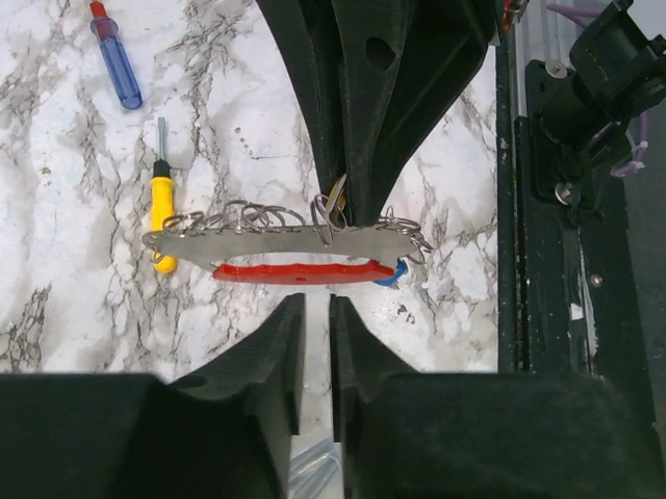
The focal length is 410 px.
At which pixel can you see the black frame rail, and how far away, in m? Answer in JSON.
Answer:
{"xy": [557, 230], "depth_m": 0.426}

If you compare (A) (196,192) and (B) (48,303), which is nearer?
(B) (48,303)

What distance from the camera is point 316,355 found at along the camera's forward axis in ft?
1.092

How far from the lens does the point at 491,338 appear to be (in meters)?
0.368

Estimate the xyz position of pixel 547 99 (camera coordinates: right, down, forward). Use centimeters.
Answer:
(25.4, -18.7, 48.6)

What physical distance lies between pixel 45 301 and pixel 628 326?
1.702 ft

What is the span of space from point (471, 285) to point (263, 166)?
8.89 inches

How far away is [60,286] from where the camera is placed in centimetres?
31.4

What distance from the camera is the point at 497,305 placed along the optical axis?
386mm

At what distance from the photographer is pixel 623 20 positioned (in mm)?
344

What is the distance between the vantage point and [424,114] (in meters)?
0.150

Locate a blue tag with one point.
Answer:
[388,280]

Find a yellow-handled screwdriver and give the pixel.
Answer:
(161, 213)

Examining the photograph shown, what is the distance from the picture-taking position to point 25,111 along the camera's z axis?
359 millimetres

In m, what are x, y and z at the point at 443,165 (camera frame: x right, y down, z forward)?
(0.113, -0.093, 0.428)

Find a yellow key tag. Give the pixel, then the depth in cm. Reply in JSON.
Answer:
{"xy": [335, 193], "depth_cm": 15.4}

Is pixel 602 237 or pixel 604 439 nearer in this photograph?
pixel 604 439

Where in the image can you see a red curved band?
(300,272)

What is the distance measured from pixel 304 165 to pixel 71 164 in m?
0.204

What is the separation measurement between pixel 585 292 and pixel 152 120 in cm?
45.3

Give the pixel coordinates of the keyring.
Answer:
(273, 242)

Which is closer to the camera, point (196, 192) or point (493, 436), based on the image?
point (493, 436)

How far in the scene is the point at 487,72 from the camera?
1.614ft
